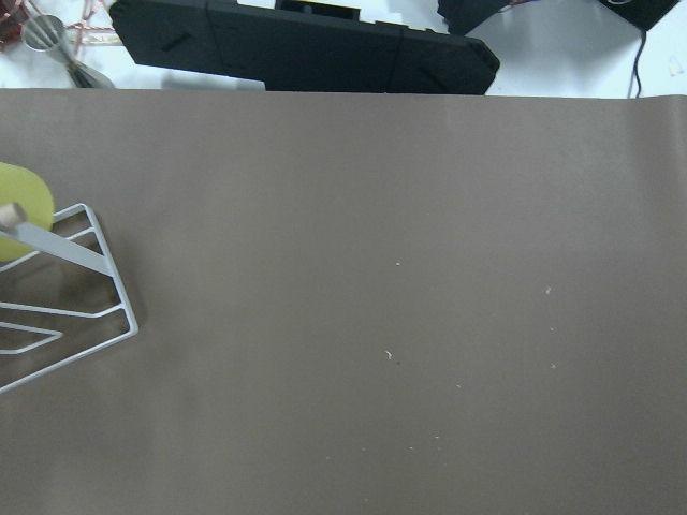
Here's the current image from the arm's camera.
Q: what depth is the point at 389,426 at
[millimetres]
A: 448
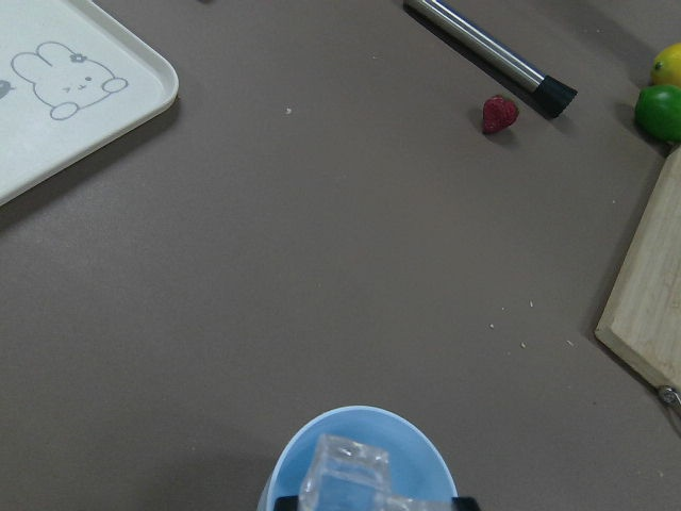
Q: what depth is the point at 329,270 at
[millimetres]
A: 329
